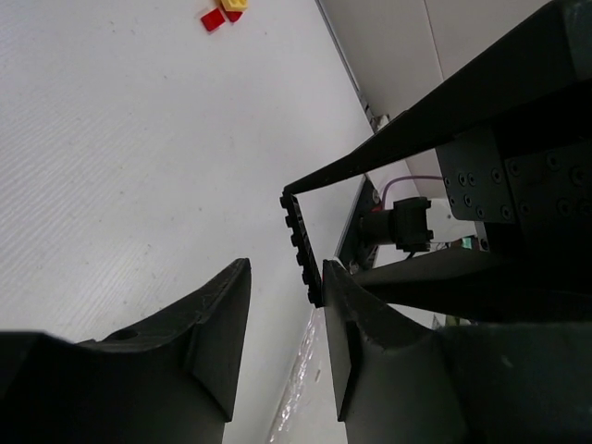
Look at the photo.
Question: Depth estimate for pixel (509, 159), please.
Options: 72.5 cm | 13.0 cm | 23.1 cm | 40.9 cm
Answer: 13.0 cm

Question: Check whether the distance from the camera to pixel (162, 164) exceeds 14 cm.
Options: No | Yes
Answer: Yes

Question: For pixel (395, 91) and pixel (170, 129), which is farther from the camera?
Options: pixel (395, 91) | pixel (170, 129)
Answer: pixel (395, 91)

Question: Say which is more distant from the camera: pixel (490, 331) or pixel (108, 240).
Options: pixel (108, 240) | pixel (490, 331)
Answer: pixel (108, 240)

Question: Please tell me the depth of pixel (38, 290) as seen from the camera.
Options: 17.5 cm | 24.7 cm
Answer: 24.7 cm

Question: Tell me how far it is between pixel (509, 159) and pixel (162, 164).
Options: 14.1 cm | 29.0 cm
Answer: 29.0 cm

